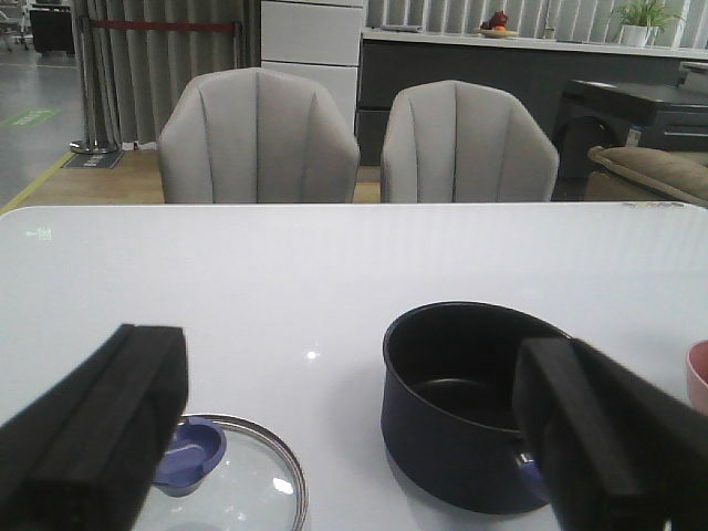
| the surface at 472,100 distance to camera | 4.8 feet |
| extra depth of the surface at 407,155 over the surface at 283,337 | 2.6 feet |
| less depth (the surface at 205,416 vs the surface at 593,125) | the surface at 205,416 |
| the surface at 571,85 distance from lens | 7.8 feet |
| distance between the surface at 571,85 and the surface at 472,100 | 3.7 feet |
